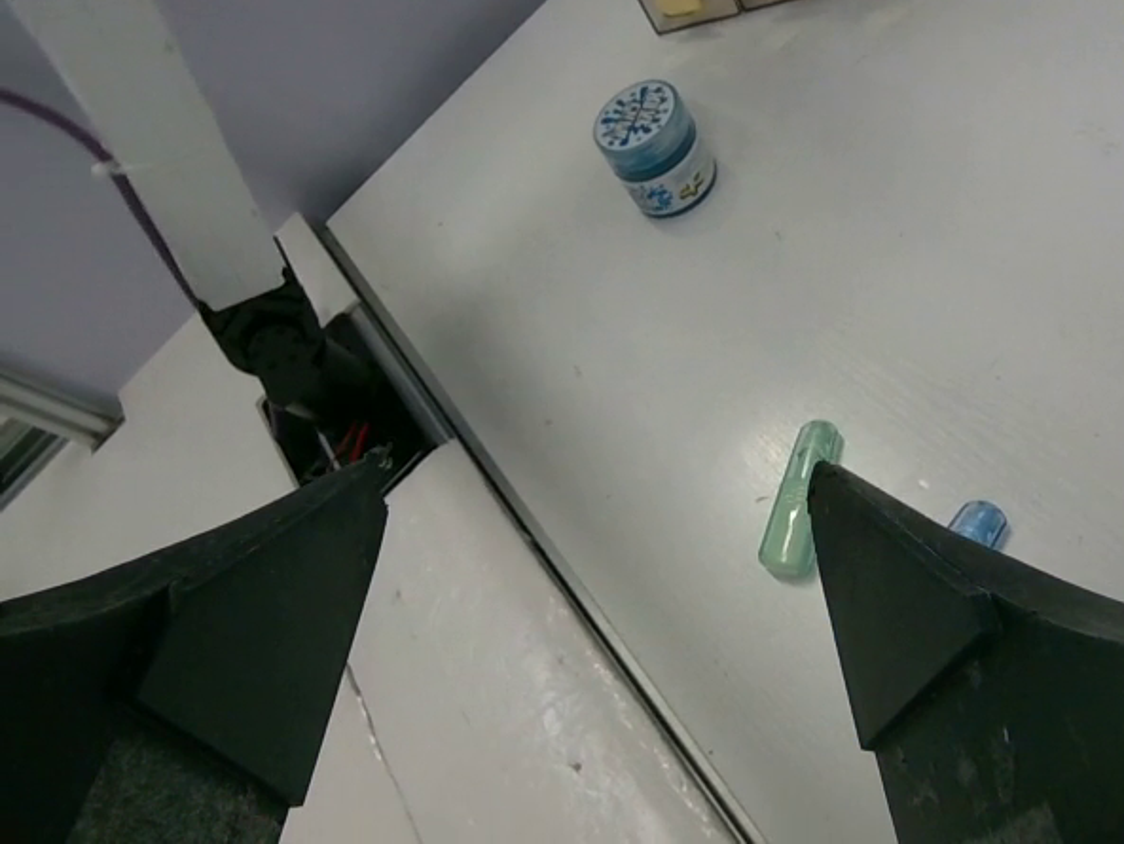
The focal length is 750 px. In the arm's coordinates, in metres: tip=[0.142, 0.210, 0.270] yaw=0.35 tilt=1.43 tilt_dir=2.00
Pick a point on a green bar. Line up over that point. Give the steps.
Green bar: at (785, 550)
Where the gripper would land: (867, 677)
Gap right in the picture ~ -0.030 m
Gap up in the picture ~ 0.062 m
Picture right, in the arm's axes = (cos(yaw), sin(yaw)) = (cos(0.35), sin(0.35)) = (0.939, 0.343)
Picture up, in the arm's axes = (-sin(yaw), cos(yaw)) = (-0.343, 0.939)
Move = gap right * picture right + gap up * picture up = -0.030 * (0.939, 0.343) + 0.062 * (-0.343, 0.939) = (-0.049, 0.048) m
Target = tip + move = (0.142, 0.210) + (-0.049, 0.048) = (0.093, 0.258) m
Distance to move = sqrt((-0.049)**2 + 0.048**2) = 0.069 m
Lined up before moving (within 0.02 m)? 0.069 >= 0.02, so no
